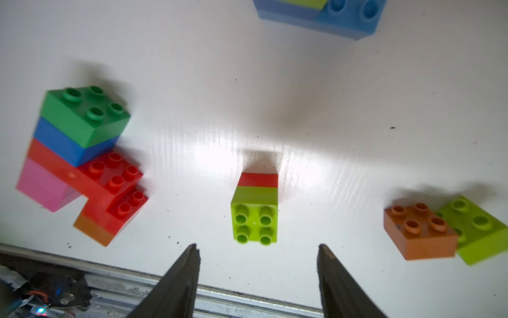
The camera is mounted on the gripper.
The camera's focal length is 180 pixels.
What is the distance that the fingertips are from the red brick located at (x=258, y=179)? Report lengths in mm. 58
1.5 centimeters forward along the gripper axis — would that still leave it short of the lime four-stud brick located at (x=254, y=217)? yes
